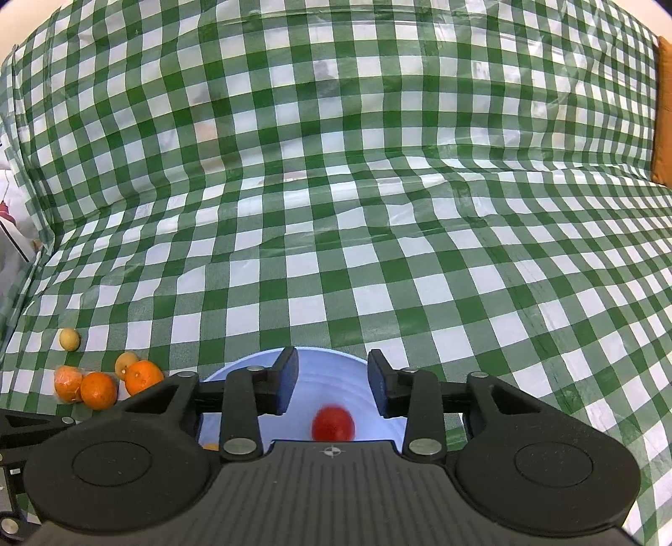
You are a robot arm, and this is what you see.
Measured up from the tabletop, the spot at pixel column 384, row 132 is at 3.5 cm.
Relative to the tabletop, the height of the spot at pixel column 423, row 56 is 15.5 cm.
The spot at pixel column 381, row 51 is 16.0 cm above the tabletop.
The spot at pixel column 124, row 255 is 0.0 cm above the tabletop.
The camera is 23.9 cm above the tabletop.
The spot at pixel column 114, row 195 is 2.8 cm above the tabletop.
